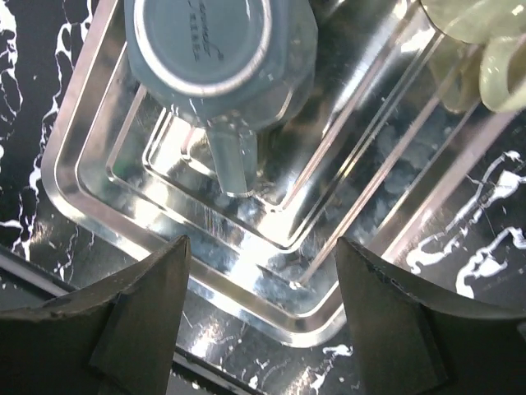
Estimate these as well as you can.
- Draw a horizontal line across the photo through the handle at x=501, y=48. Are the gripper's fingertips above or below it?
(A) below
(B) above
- A
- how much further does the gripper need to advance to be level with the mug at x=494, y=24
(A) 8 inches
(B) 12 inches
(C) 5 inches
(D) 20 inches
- C
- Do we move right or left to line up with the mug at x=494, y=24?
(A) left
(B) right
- B
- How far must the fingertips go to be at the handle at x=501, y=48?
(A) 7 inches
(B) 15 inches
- A
